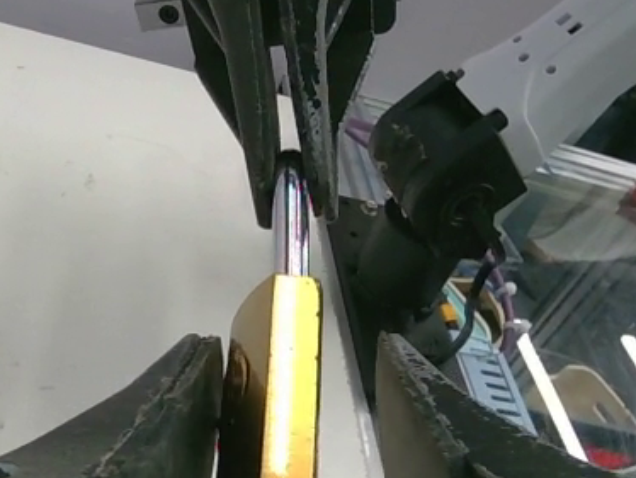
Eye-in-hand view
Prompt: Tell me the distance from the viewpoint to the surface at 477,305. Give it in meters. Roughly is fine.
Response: ~0.48 m

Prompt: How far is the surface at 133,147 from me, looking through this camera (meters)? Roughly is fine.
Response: ~0.50 m

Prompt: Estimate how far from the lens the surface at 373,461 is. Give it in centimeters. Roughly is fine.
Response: ~36 cm

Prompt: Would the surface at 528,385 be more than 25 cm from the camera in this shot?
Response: yes

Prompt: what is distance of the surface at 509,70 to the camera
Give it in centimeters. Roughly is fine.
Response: ~38 cm

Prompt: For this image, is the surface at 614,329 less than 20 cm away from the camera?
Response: no

